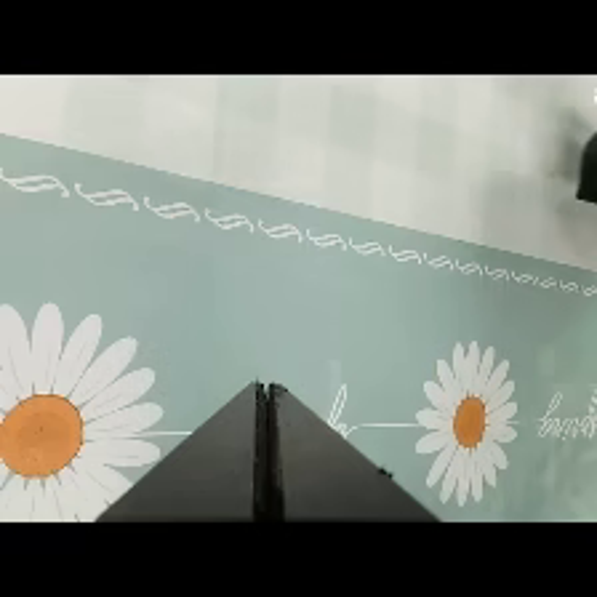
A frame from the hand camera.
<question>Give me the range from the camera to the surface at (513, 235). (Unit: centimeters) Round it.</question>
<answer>49 cm</answer>
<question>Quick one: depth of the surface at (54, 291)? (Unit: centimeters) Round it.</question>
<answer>29 cm</answer>
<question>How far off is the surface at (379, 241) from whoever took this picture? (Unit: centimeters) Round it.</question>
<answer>41 cm</answer>
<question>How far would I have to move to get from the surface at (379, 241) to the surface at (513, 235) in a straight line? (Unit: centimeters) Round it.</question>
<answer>14 cm</answer>
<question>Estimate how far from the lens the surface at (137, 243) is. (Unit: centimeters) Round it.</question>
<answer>31 cm</answer>
